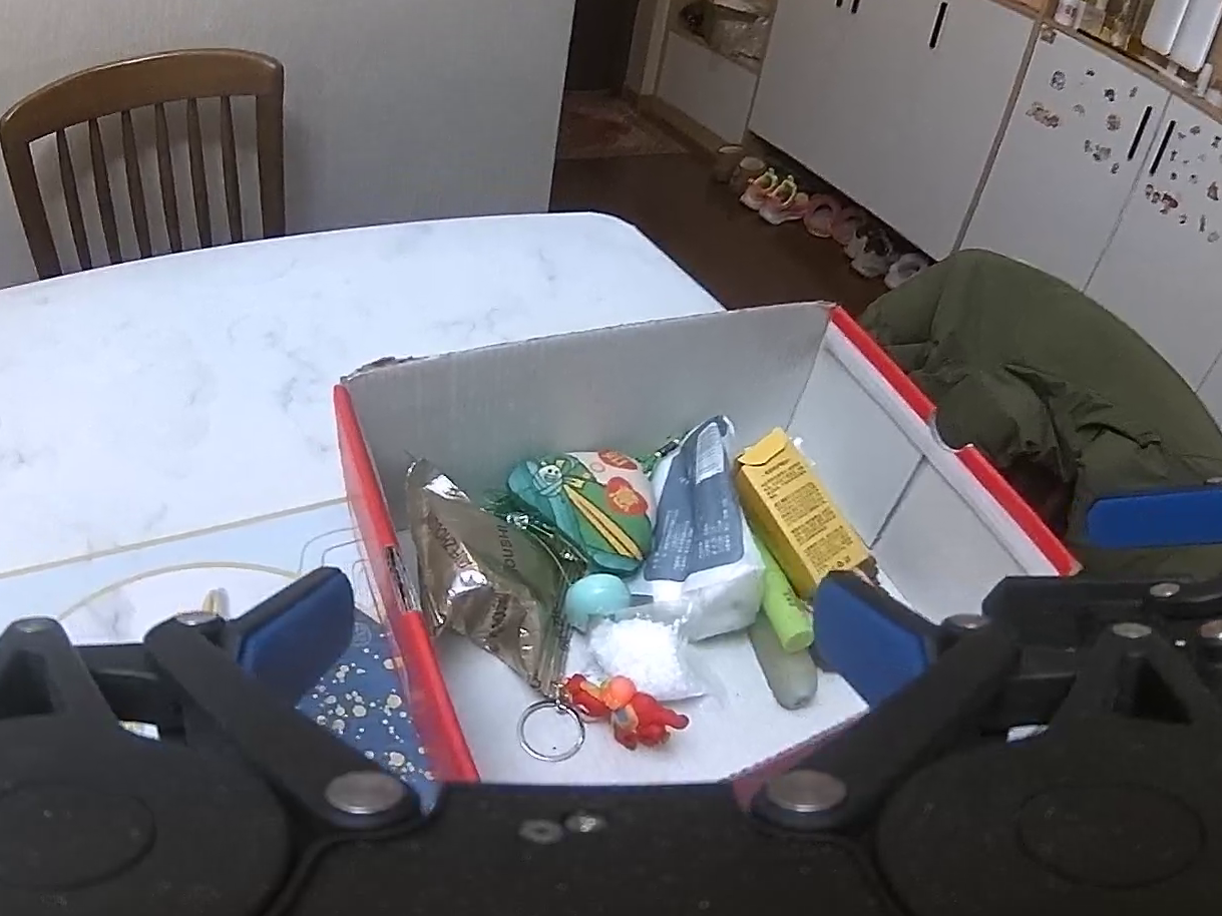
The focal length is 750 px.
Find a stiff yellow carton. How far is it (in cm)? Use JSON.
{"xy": [785, 499], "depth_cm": 34.3}
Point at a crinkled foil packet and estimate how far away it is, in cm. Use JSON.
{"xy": [490, 585], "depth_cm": 31.1}
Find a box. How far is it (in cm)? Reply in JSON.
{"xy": [941, 522], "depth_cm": 36.2}
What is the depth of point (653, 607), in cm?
34.2
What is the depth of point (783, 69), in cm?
237.5
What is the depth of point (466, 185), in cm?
140.1
